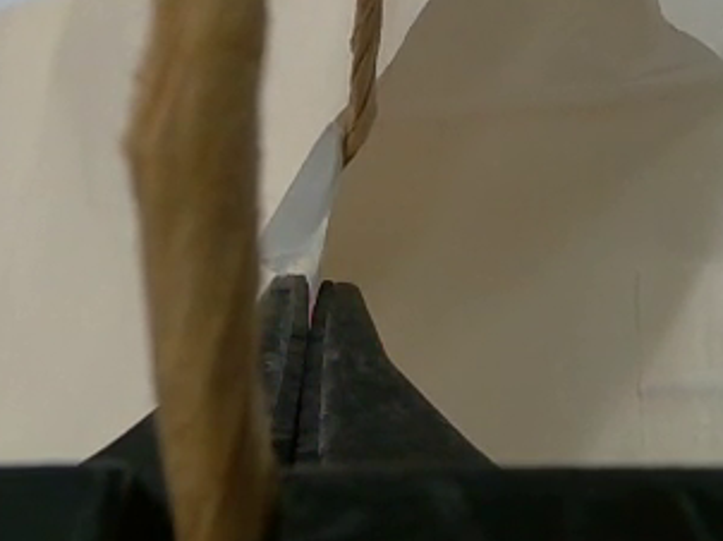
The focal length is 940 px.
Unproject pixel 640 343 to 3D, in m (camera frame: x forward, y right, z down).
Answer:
(0.323, 0.095, 0.024)

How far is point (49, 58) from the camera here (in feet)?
1.231

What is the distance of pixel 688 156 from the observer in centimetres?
32.0

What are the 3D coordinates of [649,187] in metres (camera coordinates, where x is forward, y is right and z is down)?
(0.318, 0.098, -0.028)

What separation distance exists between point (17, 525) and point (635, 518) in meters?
0.022

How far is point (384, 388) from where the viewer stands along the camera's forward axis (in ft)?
0.323

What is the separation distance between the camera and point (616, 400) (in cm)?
31.9

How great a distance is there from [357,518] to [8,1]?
534 millimetres

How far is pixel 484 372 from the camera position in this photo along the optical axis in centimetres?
31.0

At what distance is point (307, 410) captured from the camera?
0.094 m

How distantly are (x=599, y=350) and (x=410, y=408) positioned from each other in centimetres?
24.0

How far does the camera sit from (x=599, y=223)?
1.033 feet

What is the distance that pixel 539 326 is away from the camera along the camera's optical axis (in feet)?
1.037
